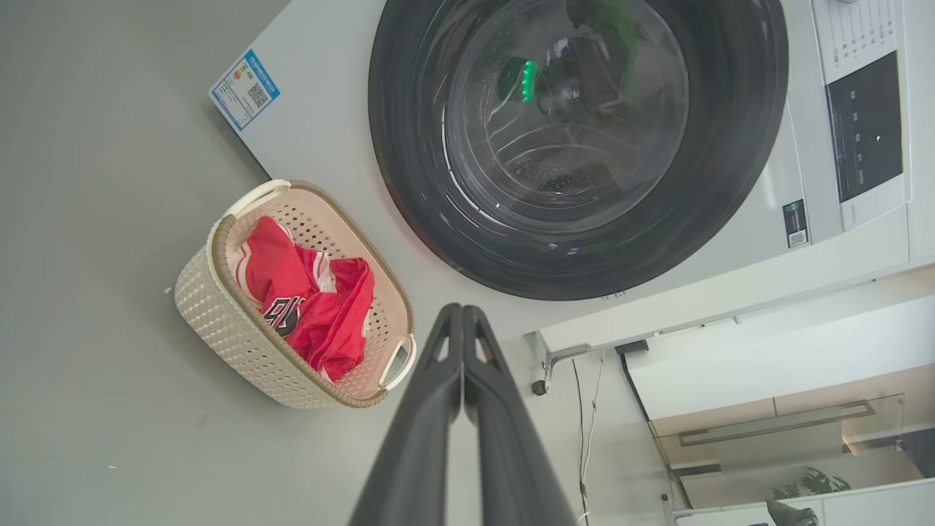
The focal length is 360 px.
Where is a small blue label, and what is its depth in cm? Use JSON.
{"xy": [245, 92], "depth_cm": 51.7}
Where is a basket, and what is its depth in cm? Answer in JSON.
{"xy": [219, 311], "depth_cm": 36.0}
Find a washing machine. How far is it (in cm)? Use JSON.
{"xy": [575, 152], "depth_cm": 50.7}
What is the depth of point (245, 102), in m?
0.52
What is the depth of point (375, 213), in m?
0.56
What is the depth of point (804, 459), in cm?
362.0
